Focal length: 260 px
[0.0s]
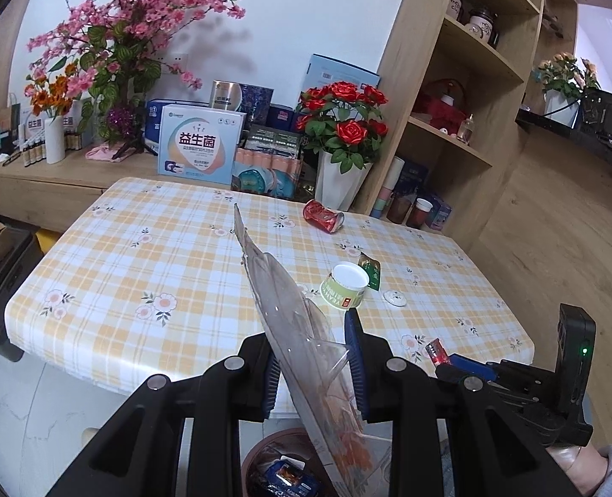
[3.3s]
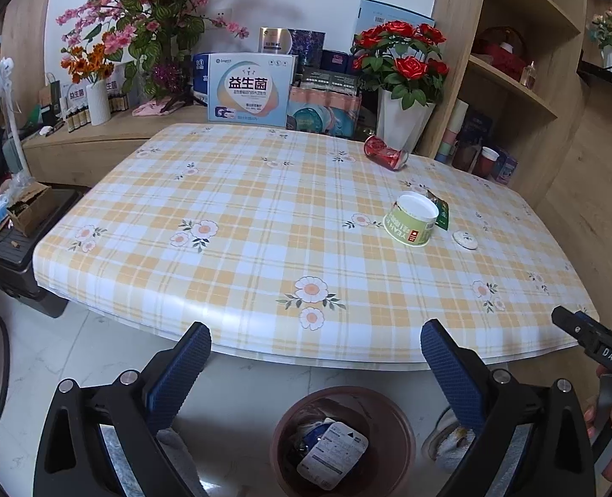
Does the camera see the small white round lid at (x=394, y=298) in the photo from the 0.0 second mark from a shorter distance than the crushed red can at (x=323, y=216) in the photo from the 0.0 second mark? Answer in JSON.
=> {"value": true}
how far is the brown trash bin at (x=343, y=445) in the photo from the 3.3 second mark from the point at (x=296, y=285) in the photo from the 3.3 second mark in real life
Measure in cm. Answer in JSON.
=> {"value_cm": 46.3}
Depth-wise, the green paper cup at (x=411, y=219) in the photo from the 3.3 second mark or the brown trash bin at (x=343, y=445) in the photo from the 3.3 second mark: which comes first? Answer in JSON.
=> {"value": "green paper cup"}
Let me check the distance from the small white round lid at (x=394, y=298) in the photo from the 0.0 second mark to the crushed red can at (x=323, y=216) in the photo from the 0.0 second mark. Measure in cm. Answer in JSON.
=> {"value_cm": 28.1}
